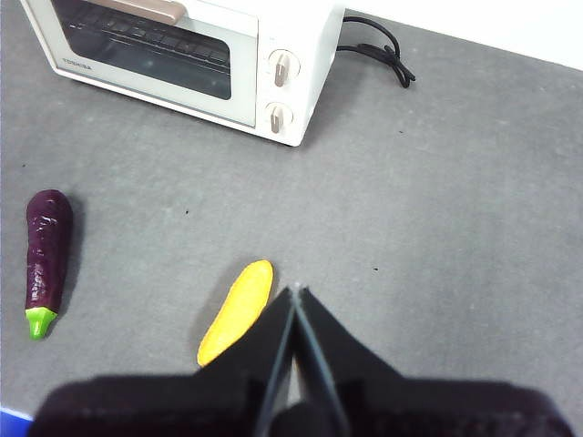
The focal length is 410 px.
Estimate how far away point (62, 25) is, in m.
0.502
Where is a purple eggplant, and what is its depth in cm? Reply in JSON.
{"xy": [49, 213], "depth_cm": 44.7}
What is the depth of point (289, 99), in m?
0.494
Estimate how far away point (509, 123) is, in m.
0.680
